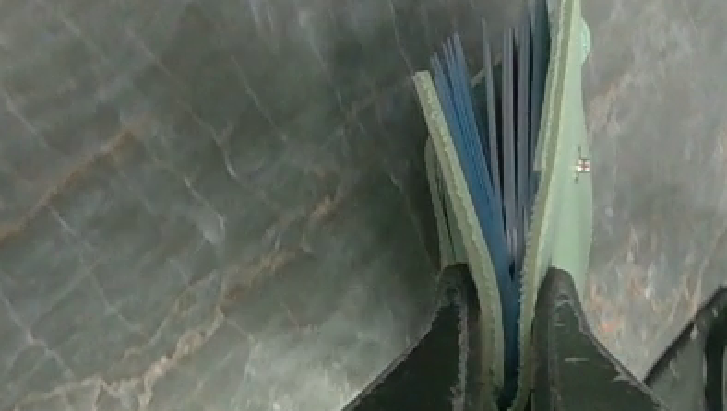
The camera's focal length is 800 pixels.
Which has the lower depth value, the point at (321, 281) or the point at (72, 104)?
the point at (72, 104)
how far is the point at (403, 382) from the point at (676, 268) in real life
9.2 inches
What's the distance from my viewpoint to the point at (715, 253)?
12.7 inches
What distance is the point at (403, 382) from the camera at?
3.7 inches
Which is closer to where the photo was taken from, the point at (676, 268) or the point at (373, 28)?
the point at (373, 28)
Any idea how far the point at (72, 104) is from the point at (202, 341)?
2.0 inches
What's the length of the vector from the point at (373, 28) to the point at (715, 253)?
8.8 inches
